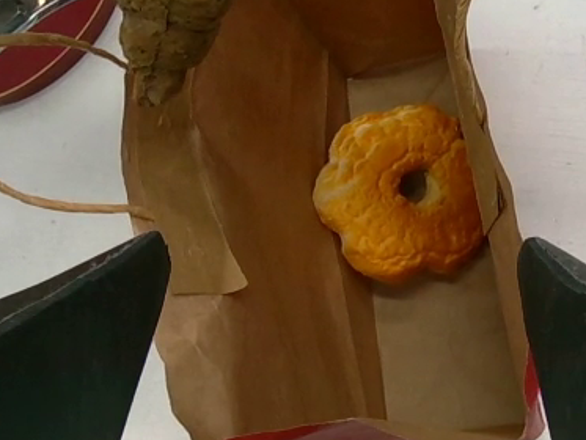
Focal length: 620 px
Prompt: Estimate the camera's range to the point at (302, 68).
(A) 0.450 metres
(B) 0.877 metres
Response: (A) 0.450 metres

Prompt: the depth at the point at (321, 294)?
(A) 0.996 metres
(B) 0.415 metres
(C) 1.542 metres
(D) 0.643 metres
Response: (B) 0.415 metres

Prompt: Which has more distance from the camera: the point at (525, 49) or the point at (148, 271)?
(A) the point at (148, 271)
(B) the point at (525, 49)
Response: (B) the point at (525, 49)

